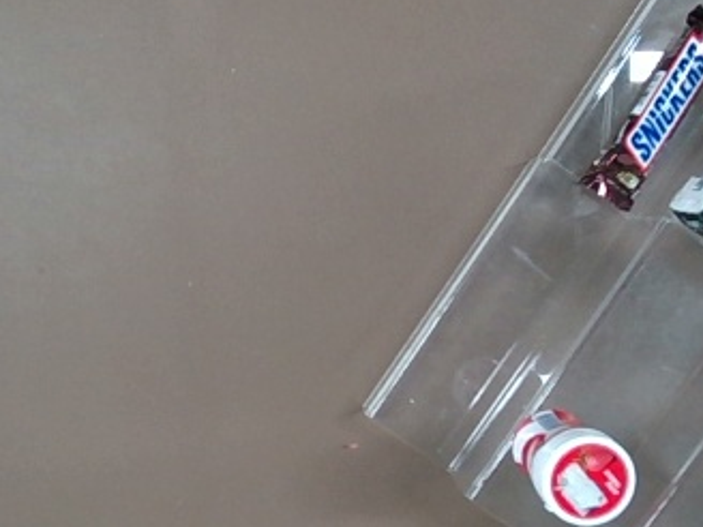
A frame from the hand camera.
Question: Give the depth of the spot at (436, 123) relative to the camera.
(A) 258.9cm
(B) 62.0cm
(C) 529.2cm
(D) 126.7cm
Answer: B

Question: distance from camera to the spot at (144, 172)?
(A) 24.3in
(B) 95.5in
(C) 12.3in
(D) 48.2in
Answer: A

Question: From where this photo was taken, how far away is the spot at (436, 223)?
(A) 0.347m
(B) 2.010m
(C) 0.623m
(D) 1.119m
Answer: C

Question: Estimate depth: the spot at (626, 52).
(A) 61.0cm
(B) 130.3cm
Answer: A

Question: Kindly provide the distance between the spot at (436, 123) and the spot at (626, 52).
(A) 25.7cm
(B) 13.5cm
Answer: B

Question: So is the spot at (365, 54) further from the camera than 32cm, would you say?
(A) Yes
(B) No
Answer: A

